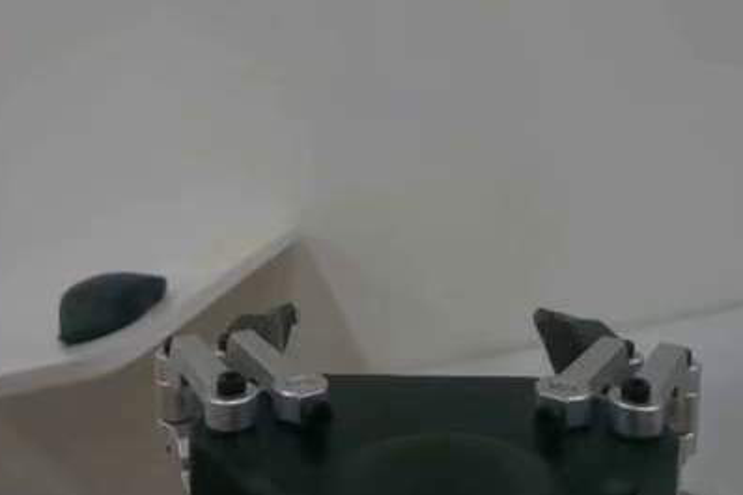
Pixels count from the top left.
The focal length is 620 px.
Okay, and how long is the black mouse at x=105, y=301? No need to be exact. Roughly 3 inches.
